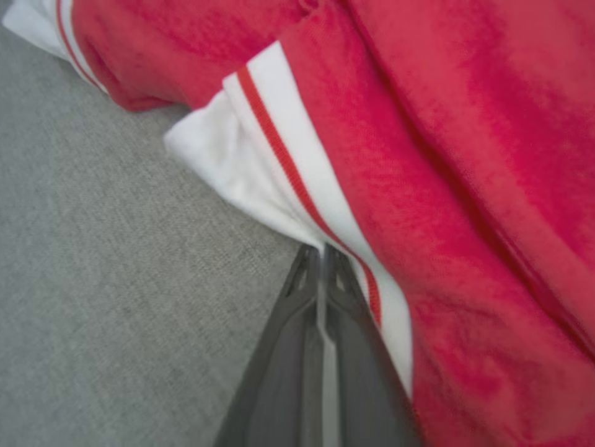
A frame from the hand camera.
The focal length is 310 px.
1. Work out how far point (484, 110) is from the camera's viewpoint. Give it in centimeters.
7.1 cm
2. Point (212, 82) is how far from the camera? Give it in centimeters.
8.6 cm
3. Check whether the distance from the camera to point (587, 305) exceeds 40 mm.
yep
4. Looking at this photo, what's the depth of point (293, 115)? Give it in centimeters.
7.6 cm
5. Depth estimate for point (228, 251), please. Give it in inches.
4.1 in
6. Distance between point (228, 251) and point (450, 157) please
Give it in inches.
2.9 in
